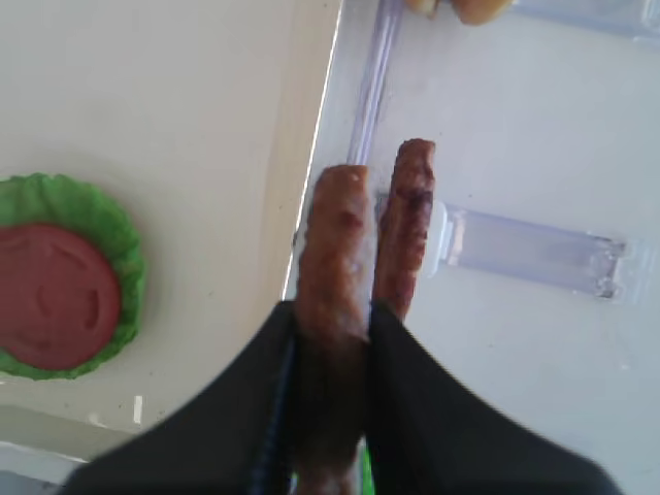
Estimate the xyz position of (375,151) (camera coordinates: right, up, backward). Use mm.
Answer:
(25, 47, -293)

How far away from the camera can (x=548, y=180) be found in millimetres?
289

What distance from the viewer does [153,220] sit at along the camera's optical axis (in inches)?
11.85

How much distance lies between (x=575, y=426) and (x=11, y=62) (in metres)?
0.396

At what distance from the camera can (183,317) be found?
0.306 meters

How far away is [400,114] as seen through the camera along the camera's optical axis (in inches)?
11.45

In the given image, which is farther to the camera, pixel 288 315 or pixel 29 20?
pixel 29 20

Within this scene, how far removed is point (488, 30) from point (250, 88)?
0.454 ft

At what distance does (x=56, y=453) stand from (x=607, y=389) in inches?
13.02

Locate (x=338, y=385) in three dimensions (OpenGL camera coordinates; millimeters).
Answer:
(1, -31, -101)

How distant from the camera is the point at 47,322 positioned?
281mm

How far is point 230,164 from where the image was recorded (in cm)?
29.6

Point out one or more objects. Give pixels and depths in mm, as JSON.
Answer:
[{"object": "dark-brown meat patty", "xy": [332, 249], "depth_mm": 104}]

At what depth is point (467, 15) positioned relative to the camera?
0.244 m

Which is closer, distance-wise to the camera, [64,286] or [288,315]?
[288,315]

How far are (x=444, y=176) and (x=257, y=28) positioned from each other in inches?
5.39

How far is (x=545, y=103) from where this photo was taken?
28.6 centimetres

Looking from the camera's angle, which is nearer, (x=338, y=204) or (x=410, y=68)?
(x=338, y=204)
